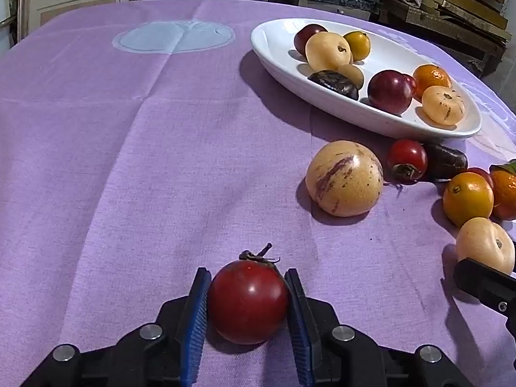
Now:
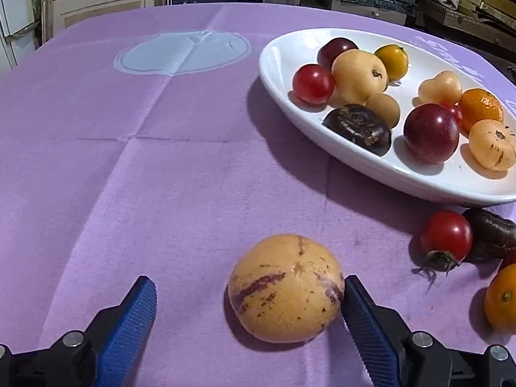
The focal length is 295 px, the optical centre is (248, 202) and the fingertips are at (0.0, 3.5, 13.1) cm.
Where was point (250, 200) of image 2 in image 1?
[255, 136]
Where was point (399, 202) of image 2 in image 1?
[368, 138]
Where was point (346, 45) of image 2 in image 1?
[318, 29]
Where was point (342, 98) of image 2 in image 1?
[316, 68]
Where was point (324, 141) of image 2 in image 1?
[309, 92]
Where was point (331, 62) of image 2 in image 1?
[305, 41]
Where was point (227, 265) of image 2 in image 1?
[247, 177]
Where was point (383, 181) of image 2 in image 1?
[354, 122]
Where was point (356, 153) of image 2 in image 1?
[335, 97]
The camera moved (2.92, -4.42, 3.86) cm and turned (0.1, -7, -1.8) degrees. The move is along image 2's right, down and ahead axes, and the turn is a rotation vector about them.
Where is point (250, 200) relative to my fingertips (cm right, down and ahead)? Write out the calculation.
In image 1: (255, 136)
Lens distortion: small
Corrected for the turn = (255, 136) rotated by (-0.1, 7, 1.8) degrees = (293, 137)
Shift in y = 137 - 200 = -63 px
Pixels from centre = 137 - 202 = -65 px
Depth = (focal length × move down - pixels from centre × move ahead) / shift = (295 × (-4.42) - (-65) × 3.86) / (-63) = (-1303.9 - (-250.9)) / (-63) = -1053 / (-63) = 16.7 cm
Right of the camera = (x - centre x) × depth / focal length = (250 - 248) × 16.7 / 295 = 0.1 cm
Down from the camera = (y - centre y) × depth / focal length = (200 - 202) × 16.7 / 295 = -0.1 cm
Offset = (right, down, depth) - fingertips = (0.1, -0.1, 16.7) - (0.0, 3.5, 13.1) = (0.1, -3.6, 3.6) cm
If I closed now, would that point be between the fingertips? no
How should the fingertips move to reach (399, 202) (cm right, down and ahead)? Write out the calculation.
In image 1: (368, 138)
Lens distortion: too large to triangulate
Depth by eye ≈ 16.5 cm
Right of the camera ≈ 9.3 cm
Down from the camera ≈ 0.0 cm
Offset = (right, down, depth) - fingertips = (9.3, 0.0, 16.5) - (0.0, 3.5, 13.1) = (9.3, -3.5, 3.4) cm
If I closed now, would that point be between the fingertips? no
